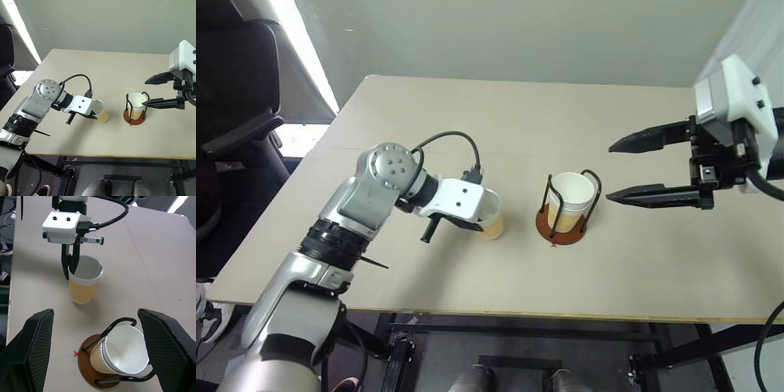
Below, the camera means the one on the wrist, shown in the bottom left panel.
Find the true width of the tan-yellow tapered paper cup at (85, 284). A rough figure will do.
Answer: Just about 6 cm.
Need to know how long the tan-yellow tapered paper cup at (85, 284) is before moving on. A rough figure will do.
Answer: It's about 11 cm long.
